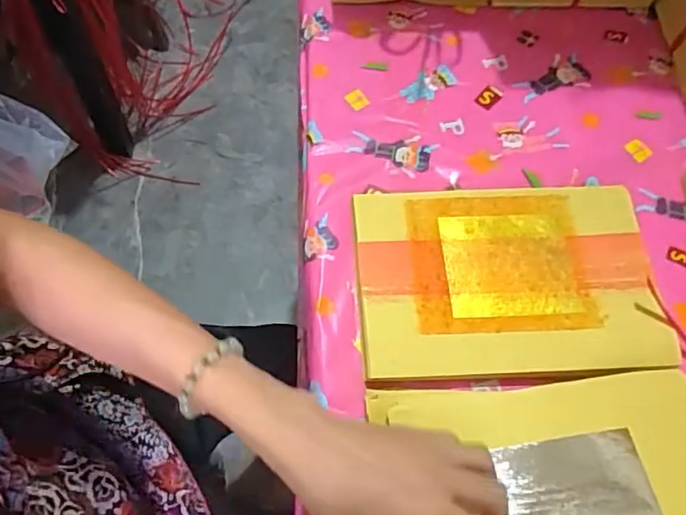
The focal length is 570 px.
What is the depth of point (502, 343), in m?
0.453
